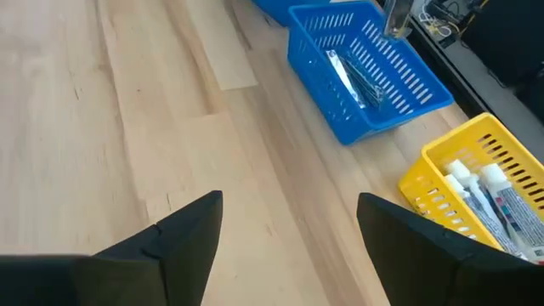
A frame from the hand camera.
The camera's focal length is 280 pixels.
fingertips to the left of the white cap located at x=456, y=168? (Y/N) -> Y
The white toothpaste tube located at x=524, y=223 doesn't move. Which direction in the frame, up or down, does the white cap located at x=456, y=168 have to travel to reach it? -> down
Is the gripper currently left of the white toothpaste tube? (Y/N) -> Y
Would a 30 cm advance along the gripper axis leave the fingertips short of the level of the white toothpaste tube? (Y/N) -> N
